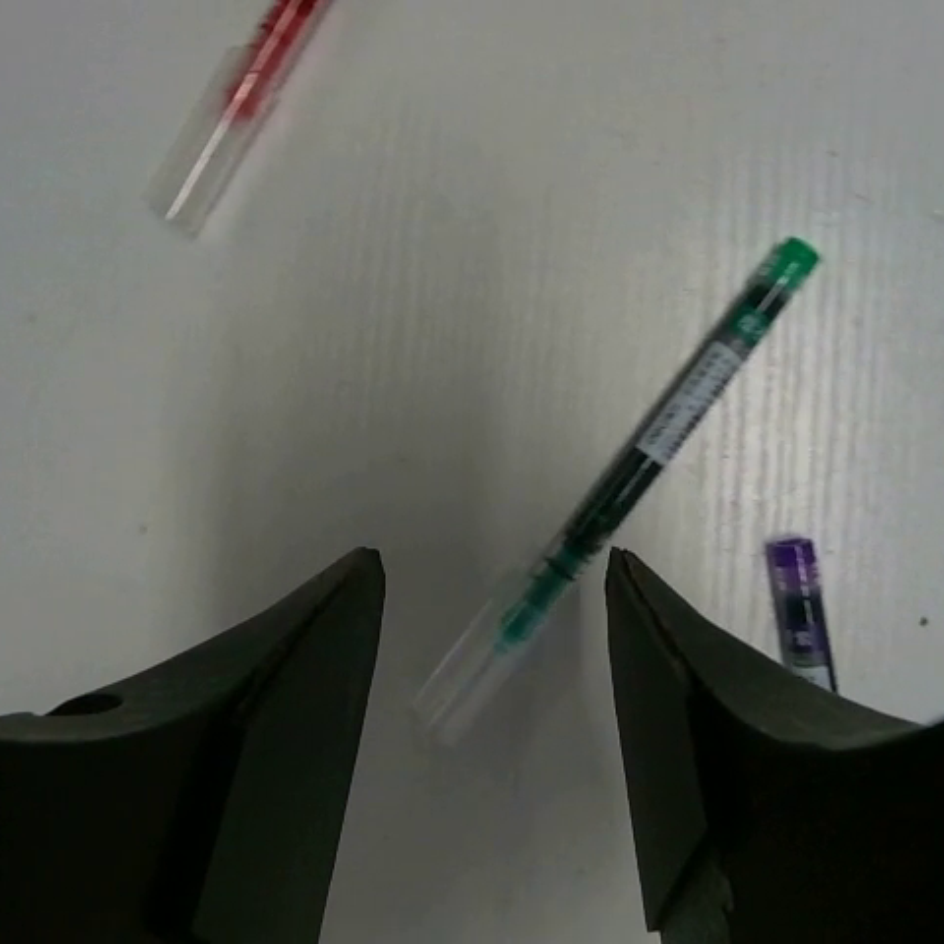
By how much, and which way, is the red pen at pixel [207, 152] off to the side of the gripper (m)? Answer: 0.072 m to the left
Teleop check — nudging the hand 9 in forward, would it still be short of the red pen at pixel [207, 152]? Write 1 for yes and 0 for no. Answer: 0
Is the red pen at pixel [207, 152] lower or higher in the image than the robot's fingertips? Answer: higher
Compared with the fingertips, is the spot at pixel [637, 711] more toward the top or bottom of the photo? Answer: bottom
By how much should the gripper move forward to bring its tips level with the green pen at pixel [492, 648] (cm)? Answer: 0.6 cm
